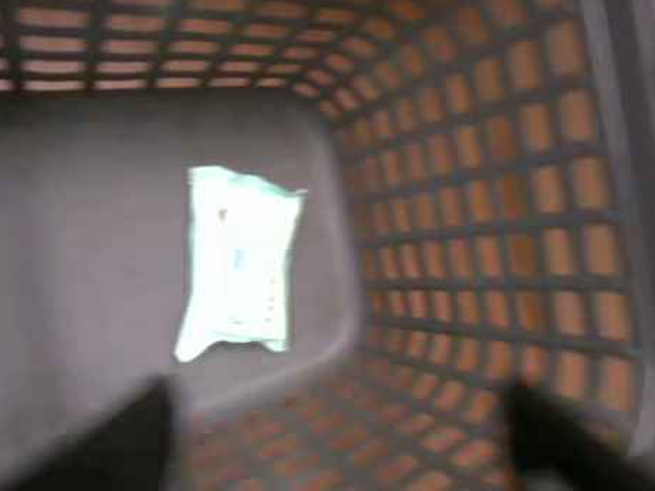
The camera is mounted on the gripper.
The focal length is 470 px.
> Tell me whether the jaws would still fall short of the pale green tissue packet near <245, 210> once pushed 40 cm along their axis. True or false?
false
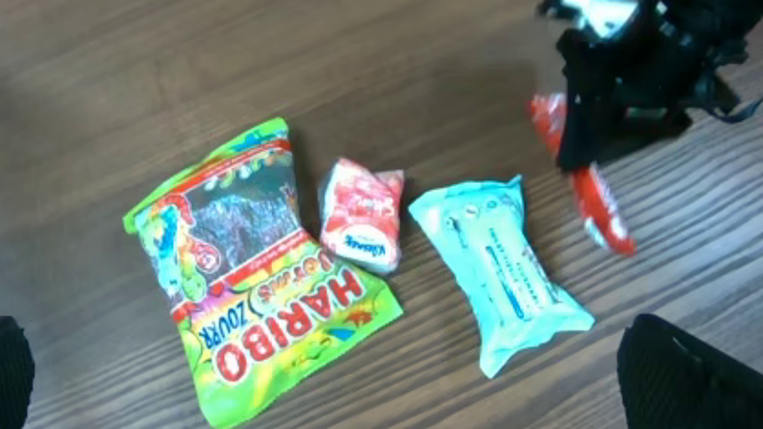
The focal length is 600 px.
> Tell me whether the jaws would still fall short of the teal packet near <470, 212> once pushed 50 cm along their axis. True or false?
false
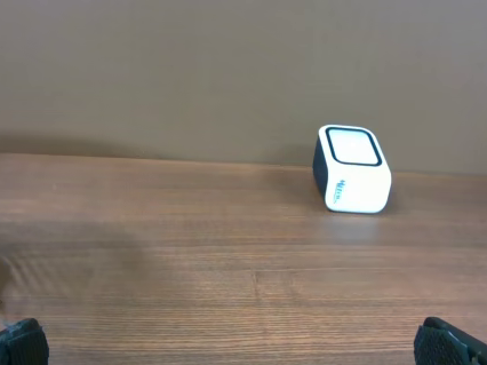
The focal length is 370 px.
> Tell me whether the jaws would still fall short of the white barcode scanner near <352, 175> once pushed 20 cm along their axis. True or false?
true
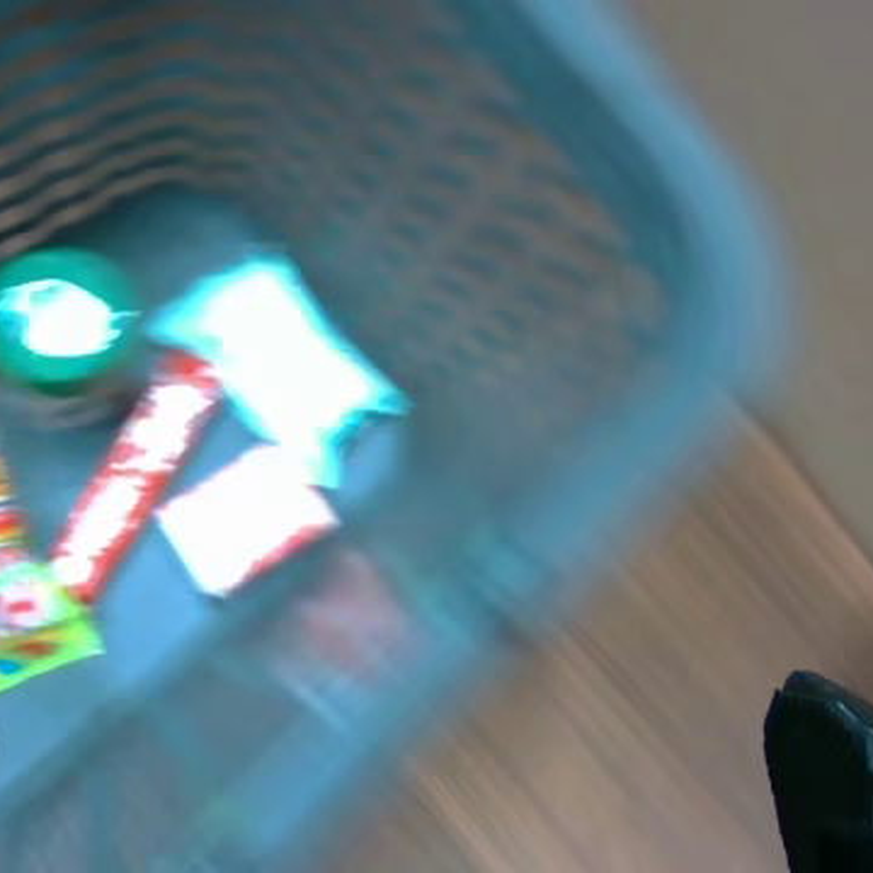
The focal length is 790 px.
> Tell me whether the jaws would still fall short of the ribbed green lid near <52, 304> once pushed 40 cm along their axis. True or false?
false
